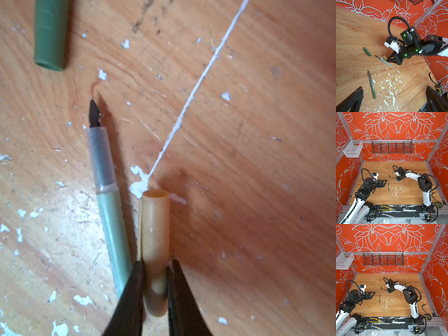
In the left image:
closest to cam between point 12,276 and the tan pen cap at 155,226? The tan pen cap at 155,226.
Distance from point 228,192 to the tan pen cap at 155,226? 4 cm.
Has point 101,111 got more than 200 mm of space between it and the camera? No.
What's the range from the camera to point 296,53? 9 cm.
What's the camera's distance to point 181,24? 9 cm.
